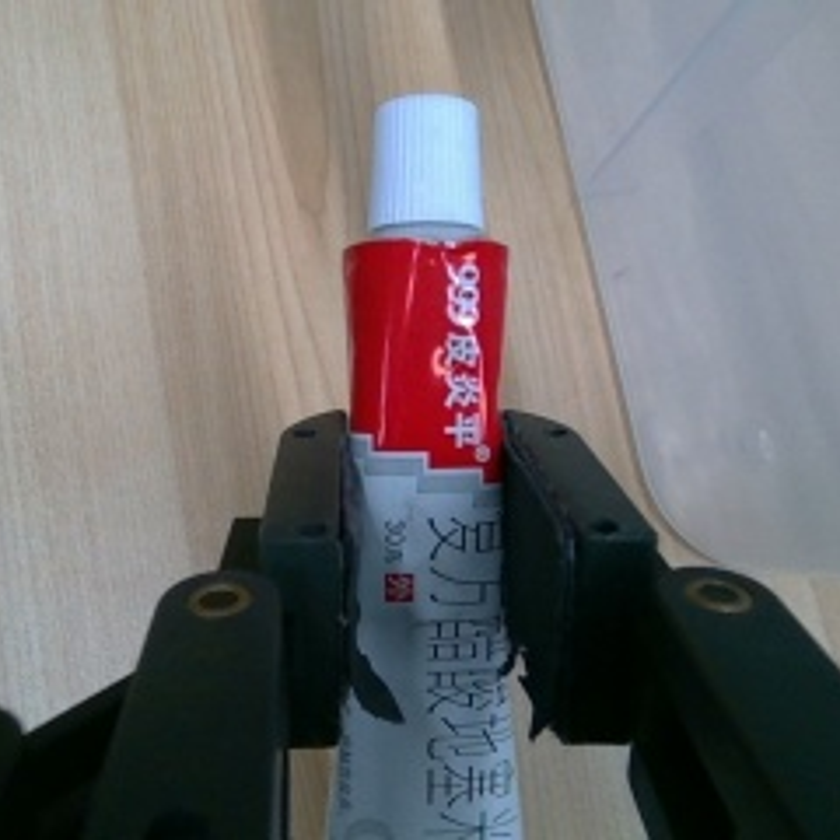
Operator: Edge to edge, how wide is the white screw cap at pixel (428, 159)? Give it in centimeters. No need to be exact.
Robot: 1 cm.
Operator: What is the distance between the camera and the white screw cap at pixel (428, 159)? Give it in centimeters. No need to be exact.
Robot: 8 cm.
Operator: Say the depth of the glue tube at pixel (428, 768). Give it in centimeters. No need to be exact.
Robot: 9 cm.
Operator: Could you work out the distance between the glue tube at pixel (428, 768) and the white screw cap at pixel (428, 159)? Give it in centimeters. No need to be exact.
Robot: 7 cm.
